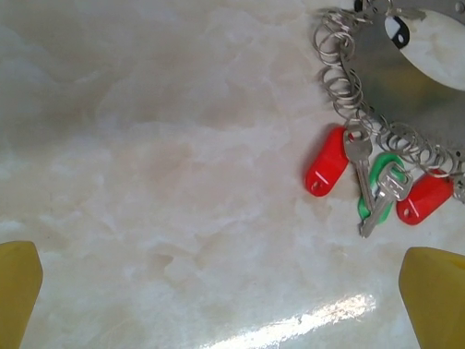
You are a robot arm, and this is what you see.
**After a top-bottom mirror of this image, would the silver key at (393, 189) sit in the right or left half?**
right

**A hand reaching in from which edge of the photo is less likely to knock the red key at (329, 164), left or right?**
left

